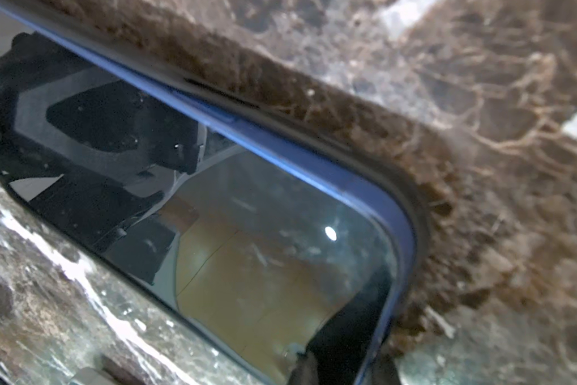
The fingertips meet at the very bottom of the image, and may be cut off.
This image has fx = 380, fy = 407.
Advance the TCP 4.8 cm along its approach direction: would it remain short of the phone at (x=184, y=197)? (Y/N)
N
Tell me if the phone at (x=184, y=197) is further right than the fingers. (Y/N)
N
